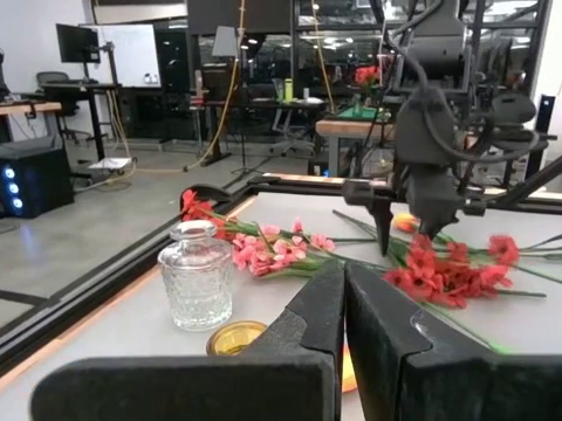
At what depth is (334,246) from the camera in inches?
21.98

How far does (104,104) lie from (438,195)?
19.683 feet

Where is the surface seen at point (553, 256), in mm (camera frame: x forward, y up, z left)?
(506, -65, -385)

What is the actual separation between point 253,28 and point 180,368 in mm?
5314

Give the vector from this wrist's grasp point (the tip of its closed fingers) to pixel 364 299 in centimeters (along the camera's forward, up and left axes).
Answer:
(-2.9, 0.1, 0.0)

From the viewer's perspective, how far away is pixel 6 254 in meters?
2.733

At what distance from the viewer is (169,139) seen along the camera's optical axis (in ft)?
18.991

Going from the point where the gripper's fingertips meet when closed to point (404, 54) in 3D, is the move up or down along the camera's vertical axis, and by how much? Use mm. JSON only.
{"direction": "up", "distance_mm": 189}

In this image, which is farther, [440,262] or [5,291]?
[5,291]

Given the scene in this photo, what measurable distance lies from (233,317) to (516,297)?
0.325 metres

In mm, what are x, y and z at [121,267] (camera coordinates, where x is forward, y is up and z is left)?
(493, -72, 202)

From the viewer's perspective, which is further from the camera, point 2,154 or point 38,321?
point 2,154

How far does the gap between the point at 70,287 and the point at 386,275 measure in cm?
230.3

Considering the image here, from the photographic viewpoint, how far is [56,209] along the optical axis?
3.602 meters

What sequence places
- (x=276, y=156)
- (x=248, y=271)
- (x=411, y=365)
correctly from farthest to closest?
1. (x=276, y=156)
2. (x=248, y=271)
3. (x=411, y=365)

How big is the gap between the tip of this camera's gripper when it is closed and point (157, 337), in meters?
0.324

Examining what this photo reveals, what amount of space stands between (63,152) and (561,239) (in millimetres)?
3940

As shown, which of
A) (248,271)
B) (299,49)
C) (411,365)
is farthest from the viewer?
(299,49)

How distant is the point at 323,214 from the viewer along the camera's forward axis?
0.689 m

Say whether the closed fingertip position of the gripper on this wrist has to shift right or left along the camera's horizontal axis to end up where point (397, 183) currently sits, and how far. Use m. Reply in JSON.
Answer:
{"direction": "right", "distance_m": 0.128}

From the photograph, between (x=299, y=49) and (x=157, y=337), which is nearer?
(x=157, y=337)

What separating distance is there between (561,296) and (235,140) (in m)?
5.243

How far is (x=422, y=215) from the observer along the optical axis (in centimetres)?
41.8

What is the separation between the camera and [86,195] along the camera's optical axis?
3.963m

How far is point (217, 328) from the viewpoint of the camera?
39.2 cm

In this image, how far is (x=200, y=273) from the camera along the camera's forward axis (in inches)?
14.34

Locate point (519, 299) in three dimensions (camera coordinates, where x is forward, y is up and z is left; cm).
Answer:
(41.4, -10.3, -27.4)
